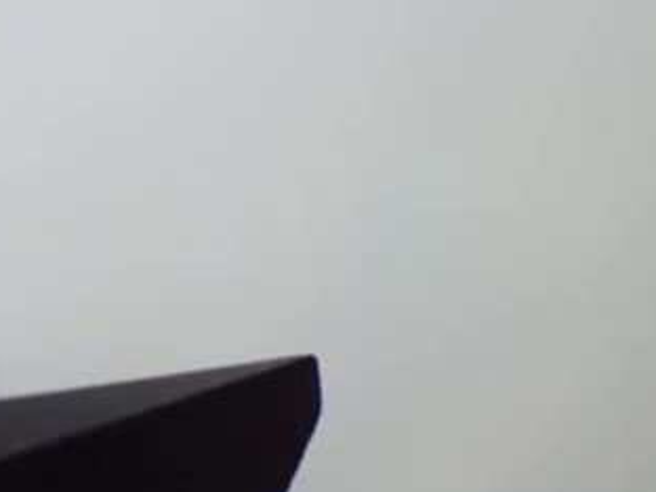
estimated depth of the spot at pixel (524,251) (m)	0.493
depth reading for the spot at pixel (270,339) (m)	0.586
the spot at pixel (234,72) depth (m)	0.494
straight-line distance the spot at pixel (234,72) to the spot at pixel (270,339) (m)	0.214
